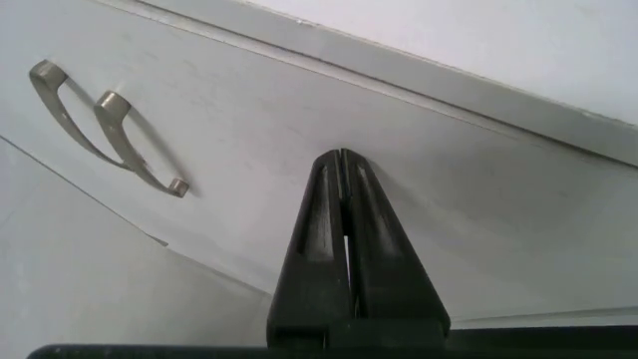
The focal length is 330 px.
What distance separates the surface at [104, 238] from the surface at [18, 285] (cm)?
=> 19.5
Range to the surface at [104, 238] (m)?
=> 0.768
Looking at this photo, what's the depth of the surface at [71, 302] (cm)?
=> 71.3
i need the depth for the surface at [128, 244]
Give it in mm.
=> 767
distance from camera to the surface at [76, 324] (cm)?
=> 69.7
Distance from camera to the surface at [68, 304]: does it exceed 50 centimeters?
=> yes
